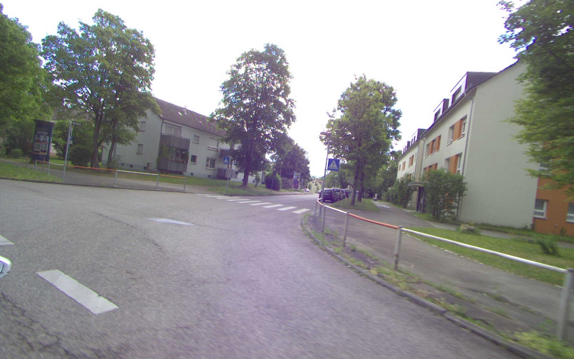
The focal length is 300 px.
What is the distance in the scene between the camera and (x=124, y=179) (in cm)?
2421

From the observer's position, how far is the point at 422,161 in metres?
36.6

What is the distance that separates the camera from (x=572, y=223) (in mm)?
18812

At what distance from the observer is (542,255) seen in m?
10.1

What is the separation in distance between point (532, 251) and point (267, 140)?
31.4 m

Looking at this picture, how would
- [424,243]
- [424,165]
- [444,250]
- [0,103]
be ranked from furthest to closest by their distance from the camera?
[424,165], [0,103], [424,243], [444,250]

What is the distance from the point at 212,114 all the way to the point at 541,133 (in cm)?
3194

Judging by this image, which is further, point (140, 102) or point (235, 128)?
point (235, 128)

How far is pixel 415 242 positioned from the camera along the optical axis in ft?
33.4

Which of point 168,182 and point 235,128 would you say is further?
point 235,128

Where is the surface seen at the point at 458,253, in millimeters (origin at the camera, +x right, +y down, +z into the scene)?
(5179, 1934, 8994)

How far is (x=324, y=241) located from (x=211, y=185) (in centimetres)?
2558

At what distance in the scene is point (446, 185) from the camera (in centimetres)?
1929

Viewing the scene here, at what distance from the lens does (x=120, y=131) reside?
26.6 metres

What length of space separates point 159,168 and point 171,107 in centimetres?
953

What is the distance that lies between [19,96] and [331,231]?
90.6 ft

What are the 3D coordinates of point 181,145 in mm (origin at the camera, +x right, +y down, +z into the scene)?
(-12556, -4769, 34807)

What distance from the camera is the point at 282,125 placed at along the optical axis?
35565 mm

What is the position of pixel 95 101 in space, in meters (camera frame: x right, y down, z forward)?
(-15.15, -6.49, 23.16)

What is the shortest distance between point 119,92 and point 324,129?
19.3 metres

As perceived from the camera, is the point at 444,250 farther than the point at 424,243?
No

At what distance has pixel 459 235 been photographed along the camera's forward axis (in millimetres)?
12865

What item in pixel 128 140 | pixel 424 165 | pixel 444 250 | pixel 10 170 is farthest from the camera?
pixel 424 165
